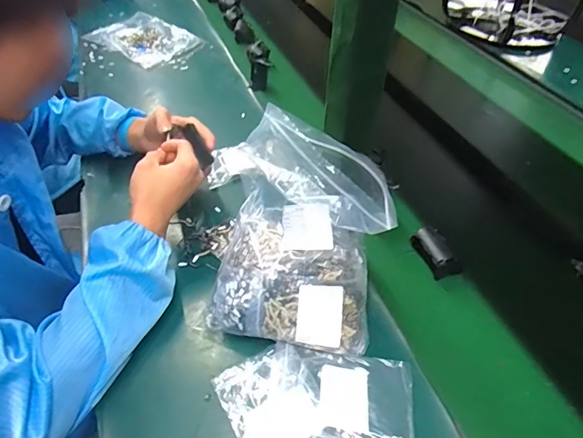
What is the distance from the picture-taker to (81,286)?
45.9 centimetres

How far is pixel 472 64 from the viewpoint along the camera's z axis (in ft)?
3.801

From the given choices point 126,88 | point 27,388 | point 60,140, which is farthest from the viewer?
point 126,88

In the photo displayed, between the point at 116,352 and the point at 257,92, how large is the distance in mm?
634

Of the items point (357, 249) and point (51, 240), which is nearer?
point (357, 249)

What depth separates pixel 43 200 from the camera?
61.3 centimetres

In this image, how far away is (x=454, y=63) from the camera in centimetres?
119.0

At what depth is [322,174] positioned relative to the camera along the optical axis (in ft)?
1.410

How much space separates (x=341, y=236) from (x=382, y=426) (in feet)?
0.692

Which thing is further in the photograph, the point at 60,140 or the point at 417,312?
the point at 60,140

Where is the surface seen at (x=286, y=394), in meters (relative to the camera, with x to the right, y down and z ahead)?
(-0.005, 0.185, 0.452)

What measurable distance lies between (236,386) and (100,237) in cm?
22.3

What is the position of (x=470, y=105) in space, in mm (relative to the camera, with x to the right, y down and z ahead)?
(493, -312, 1180)

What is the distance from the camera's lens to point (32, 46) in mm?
411

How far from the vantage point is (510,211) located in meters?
0.740

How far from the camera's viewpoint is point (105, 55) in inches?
39.86

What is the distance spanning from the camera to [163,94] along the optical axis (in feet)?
3.090

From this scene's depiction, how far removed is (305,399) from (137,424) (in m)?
0.172

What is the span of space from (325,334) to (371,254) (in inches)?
6.66

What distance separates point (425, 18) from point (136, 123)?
0.960m

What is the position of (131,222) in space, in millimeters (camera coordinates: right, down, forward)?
(-185, 4, 495)

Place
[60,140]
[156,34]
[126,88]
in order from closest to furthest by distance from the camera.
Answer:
[60,140] < [126,88] < [156,34]

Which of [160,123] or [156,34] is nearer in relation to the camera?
[160,123]
